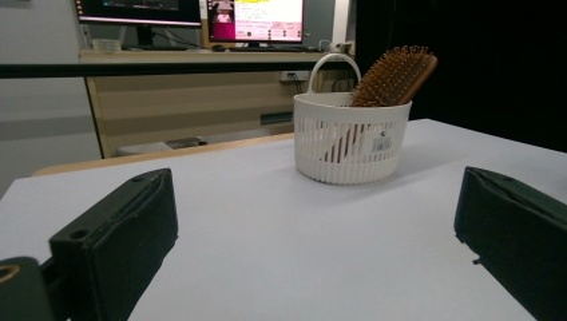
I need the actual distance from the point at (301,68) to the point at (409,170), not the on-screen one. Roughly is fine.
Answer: Approx. 103 cm
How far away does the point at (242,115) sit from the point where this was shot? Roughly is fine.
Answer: Approx. 162 cm
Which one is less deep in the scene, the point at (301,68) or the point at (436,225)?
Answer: The point at (436,225)
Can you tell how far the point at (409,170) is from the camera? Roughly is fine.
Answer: Approx. 42 cm
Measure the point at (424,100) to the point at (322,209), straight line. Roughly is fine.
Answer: Approx. 104 cm
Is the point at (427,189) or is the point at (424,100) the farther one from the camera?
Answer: The point at (424,100)
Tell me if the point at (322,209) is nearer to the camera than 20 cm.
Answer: No
